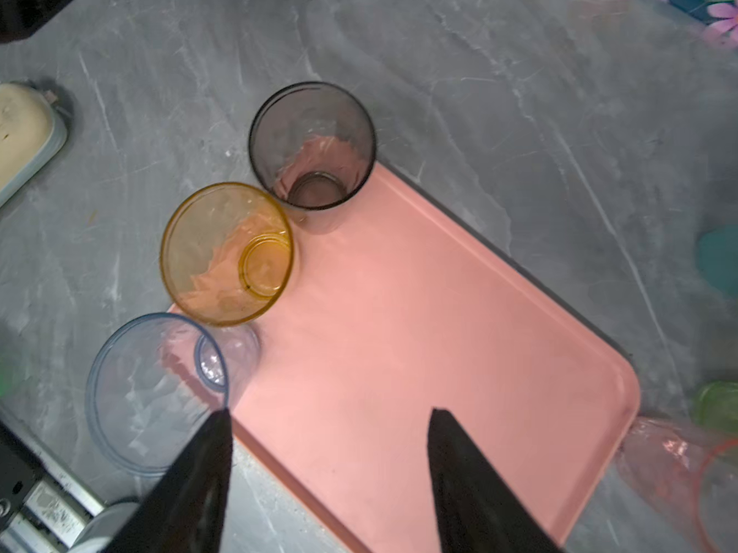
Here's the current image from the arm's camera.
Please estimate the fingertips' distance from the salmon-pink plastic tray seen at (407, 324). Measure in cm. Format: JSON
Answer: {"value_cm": 27.1}
